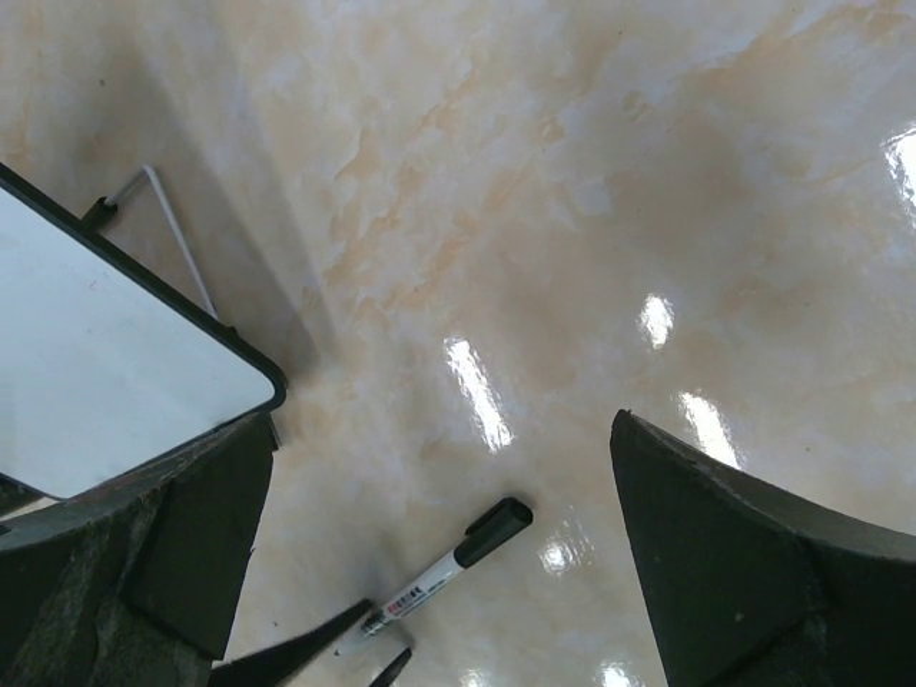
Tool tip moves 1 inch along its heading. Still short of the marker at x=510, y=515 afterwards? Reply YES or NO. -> NO.
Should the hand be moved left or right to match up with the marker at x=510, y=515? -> Right.
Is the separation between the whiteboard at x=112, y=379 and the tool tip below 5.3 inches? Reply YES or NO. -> NO.
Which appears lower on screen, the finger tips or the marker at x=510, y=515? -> The marker at x=510, y=515.
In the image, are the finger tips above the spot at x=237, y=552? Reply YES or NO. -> YES.
